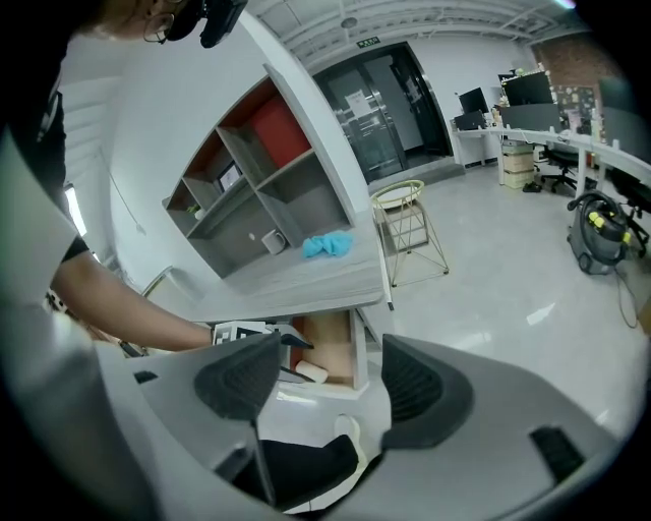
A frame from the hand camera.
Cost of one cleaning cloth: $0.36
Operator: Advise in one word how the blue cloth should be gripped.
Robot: Gently
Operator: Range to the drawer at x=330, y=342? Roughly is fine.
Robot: 0.40m.
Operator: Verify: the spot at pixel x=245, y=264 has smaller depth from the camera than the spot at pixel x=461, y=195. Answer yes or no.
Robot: Yes.
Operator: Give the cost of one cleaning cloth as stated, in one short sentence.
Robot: One cleaning cloth costs $0.36.
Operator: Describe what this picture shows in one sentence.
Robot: A wide-angle view past a gripper's grey and black jaws shows a person reaching into an open drawer beneath a desk with shelves and a blue cloth, in a bright office with a metal stool, monitors and a vacuum cleaner.
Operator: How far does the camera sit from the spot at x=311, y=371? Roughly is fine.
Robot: 0.36m.
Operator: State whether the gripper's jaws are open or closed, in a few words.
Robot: The jaws are open.
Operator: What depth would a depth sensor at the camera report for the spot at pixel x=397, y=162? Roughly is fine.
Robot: 2.80m.
